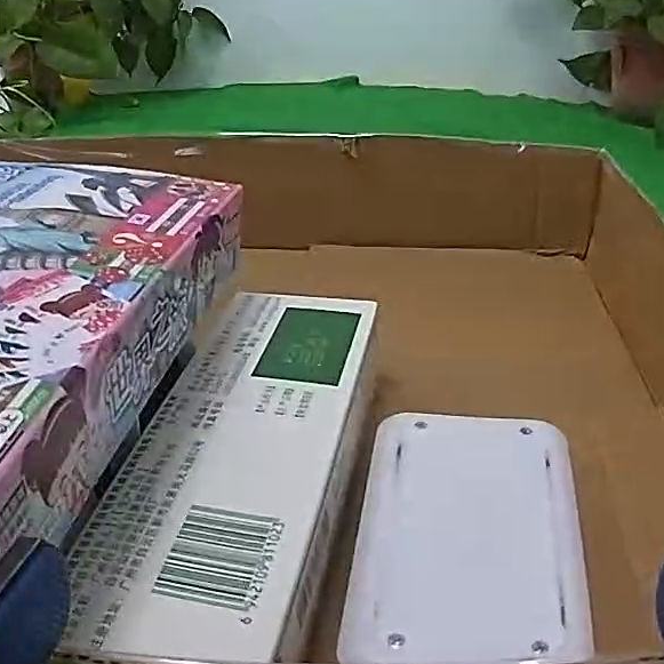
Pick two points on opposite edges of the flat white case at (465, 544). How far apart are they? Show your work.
Real size: about 6.0 cm
Edge pixels: (353, 542), (583, 547)
Apparent size = sqrt((583 - 353)^2 + (547 - 542)^2) = 230 px
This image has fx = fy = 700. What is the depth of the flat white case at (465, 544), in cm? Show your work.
Distance from the camera = focal length * real size / apparent size = 700 * 6.0 / 230 = 18.3 cm
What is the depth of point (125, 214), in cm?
21.1
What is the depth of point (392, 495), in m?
0.190
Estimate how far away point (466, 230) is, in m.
0.414
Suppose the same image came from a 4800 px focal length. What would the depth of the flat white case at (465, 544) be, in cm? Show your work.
Distance from the camera = focal length * real size / apparent size = 4800 * 6.0 / 230 = 125.2 cm
